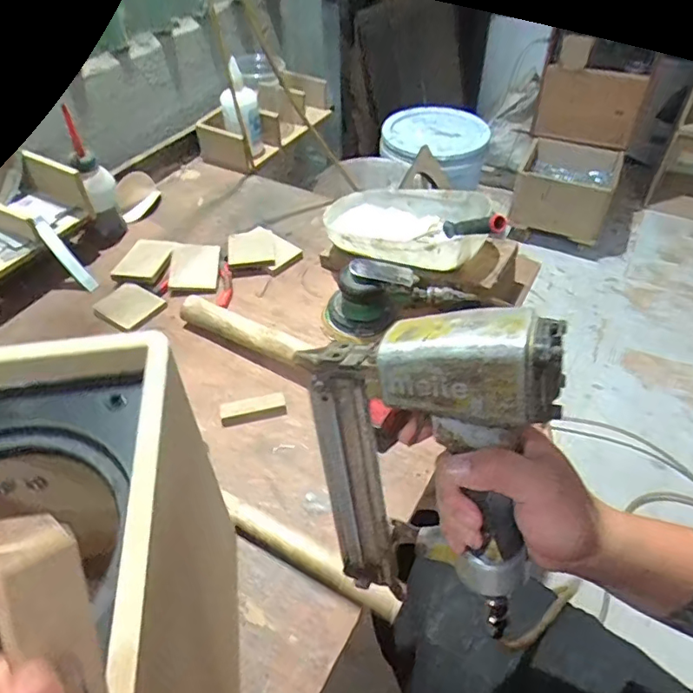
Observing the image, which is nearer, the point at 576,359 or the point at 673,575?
the point at 673,575

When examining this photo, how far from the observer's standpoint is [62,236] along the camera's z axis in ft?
2.628

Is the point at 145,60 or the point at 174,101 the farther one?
the point at 174,101

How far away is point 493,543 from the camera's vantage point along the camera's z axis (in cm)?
35.8

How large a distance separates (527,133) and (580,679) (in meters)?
1.696

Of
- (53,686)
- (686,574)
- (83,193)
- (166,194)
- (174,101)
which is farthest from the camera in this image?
(174,101)

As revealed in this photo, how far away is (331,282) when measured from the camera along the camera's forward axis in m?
0.825

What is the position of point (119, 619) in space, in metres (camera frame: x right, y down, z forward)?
(-0.102, 0.122, 0.242)

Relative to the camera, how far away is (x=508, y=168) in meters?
1.813

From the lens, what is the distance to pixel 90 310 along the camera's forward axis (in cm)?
79.1

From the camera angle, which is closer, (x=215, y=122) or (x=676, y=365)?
(x=215, y=122)

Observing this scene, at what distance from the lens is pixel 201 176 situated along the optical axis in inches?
40.07

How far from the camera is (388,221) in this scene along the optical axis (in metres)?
0.835

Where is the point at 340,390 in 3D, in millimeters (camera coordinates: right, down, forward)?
(-4, 29, 360)

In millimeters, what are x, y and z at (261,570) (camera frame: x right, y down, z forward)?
(-86, 227, 548)

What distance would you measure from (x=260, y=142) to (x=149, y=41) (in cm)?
25.3

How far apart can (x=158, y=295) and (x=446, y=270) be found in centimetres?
42.5

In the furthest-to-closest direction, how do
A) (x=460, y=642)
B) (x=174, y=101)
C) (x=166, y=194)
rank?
(x=174, y=101), (x=166, y=194), (x=460, y=642)

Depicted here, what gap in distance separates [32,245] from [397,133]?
0.958m

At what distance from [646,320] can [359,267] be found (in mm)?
1129

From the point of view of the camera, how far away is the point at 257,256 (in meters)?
0.847

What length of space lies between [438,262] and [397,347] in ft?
1.469

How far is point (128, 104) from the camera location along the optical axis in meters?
0.989
